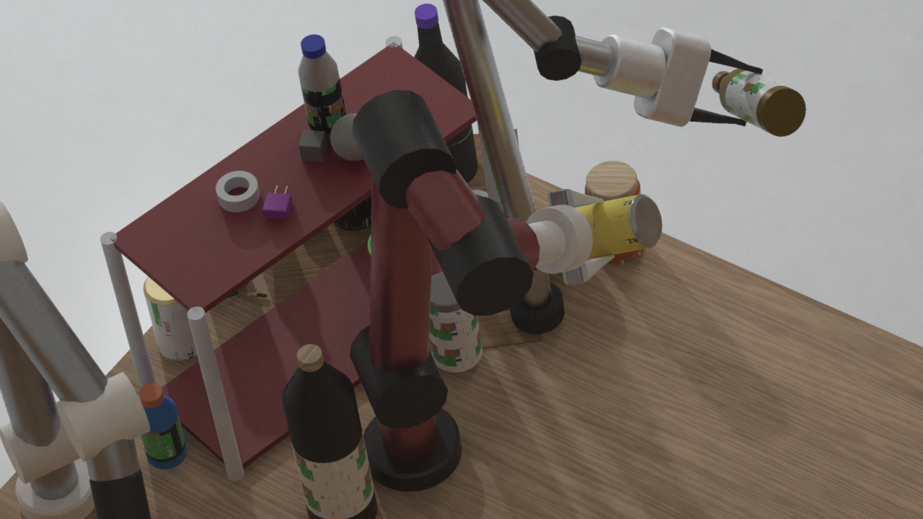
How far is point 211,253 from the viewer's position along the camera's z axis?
4.267m

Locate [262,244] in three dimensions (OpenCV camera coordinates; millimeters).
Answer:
(-245, -19, 4268)

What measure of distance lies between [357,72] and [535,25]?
384 millimetres

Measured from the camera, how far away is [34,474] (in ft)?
14.229

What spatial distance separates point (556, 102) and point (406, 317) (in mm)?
1804

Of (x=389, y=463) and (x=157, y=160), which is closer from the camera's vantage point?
(x=389, y=463)

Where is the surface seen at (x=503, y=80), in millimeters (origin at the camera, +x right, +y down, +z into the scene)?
(73, -309, 5995)

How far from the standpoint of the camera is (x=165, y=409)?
14.428 feet

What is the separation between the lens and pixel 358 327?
4.570 metres

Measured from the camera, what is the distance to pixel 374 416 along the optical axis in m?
4.485

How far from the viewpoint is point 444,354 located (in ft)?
14.713

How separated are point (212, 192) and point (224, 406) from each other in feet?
0.874

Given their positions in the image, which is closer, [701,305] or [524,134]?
[701,305]

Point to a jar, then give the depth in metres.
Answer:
(452,330), 4.445 metres

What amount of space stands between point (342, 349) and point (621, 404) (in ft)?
1.242

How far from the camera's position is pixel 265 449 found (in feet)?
14.616

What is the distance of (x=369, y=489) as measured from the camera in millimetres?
4330

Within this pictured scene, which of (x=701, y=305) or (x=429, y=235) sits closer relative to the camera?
(x=429, y=235)
